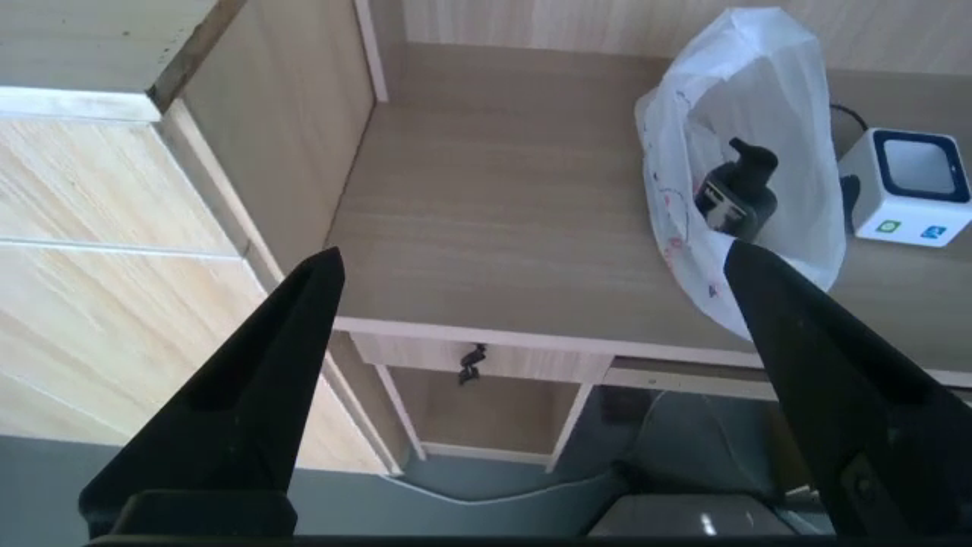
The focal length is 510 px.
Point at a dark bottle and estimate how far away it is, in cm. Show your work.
Pixel: (737, 183)
Edge pixels: (708, 173), (775, 207)
Apparent size = sqrt((775 - 708)^2 + (207 - 173)^2) = 75 px
True size: about 6.5 cm
Depth = focal length * true size / apparent size = 510 * 6.5 / 75 = 44.2 cm
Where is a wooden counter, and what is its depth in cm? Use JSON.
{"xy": [486, 198], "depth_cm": 58.6}
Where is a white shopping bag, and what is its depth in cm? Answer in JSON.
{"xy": [790, 91], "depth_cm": 55.2}
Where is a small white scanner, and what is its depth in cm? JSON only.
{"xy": [919, 187], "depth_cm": 52.6}
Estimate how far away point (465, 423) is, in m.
1.050
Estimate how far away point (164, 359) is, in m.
0.599
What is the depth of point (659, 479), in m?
1.094
